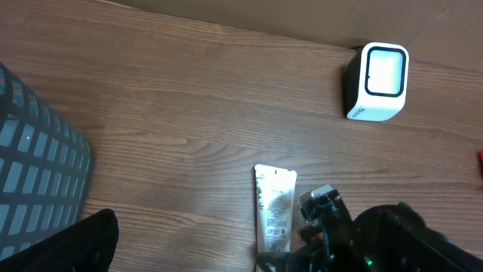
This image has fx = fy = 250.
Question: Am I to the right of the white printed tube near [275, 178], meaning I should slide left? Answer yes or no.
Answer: No.

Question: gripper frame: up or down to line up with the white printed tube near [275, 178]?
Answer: Down.

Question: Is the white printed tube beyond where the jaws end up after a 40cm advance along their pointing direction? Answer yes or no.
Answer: No.

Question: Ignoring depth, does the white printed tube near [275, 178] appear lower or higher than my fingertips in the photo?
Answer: Higher.

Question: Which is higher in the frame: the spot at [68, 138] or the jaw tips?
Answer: The spot at [68, 138].

